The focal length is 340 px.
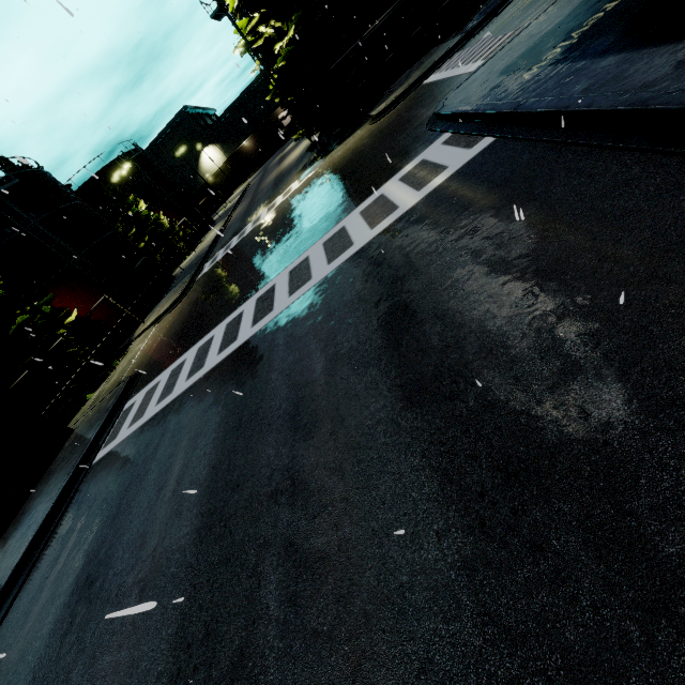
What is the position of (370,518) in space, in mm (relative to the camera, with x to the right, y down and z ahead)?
(287, 1779, 3461)

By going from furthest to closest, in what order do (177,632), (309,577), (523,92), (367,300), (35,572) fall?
(35,572) → (523,92) → (367,300) → (177,632) → (309,577)

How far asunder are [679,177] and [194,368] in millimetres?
11045

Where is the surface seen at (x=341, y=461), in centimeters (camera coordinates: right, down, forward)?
(-1, 146, 420)

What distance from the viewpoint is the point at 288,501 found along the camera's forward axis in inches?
171

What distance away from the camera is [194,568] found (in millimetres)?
4676

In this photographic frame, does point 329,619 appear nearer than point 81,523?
Yes

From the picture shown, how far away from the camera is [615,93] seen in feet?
16.4

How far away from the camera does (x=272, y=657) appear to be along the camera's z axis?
319 centimetres

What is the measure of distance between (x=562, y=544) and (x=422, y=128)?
12583mm

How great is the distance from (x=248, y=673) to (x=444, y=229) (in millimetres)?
6592

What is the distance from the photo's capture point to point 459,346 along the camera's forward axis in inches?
165

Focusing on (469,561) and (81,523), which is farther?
(81,523)

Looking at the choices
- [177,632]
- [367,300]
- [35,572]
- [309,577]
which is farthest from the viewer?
[35,572]

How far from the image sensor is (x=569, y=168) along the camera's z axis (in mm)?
5043

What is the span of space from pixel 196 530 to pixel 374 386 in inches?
138

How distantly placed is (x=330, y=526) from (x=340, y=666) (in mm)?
1137

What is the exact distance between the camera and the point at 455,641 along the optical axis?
2.42 meters

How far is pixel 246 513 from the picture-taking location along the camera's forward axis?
15.5 feet

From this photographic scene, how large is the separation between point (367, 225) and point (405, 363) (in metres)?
5.46

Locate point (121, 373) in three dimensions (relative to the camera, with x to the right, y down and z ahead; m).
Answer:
(-11.68, 1.61, 18.09)

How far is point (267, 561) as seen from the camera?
396cm

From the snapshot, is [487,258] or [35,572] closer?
[487,258]
